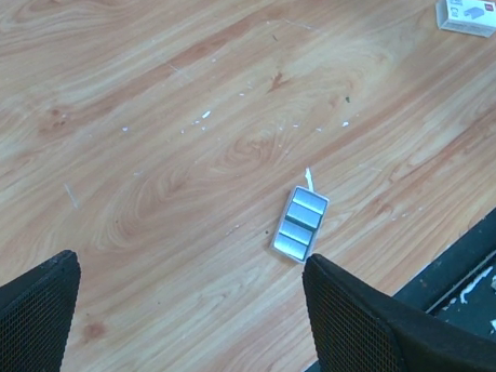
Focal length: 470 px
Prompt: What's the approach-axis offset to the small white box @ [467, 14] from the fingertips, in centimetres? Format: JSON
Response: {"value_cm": 35.0}

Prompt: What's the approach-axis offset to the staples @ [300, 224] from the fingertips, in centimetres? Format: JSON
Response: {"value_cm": 14.4}

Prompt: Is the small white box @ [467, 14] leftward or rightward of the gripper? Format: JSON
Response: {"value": "right"}

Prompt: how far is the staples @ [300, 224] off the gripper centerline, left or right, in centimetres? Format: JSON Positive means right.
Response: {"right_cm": 8.5}

